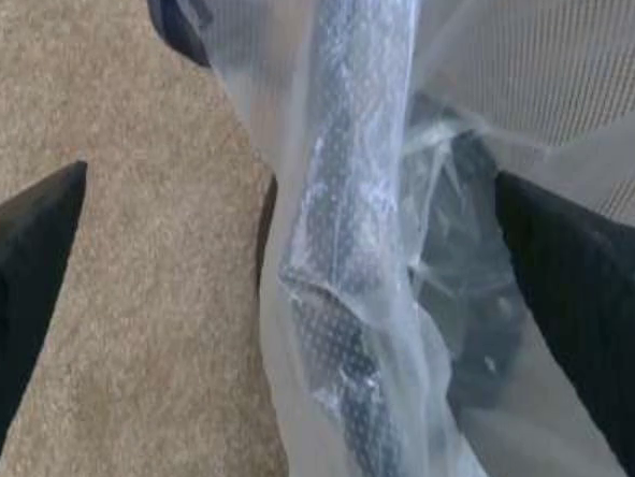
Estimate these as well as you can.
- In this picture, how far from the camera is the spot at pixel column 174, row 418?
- 0.328 metres
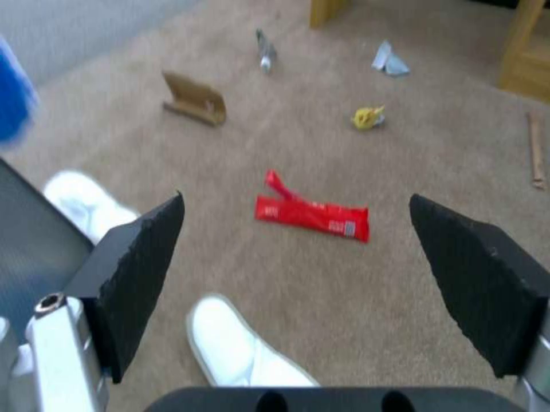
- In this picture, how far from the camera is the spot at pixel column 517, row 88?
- 0.837 metres
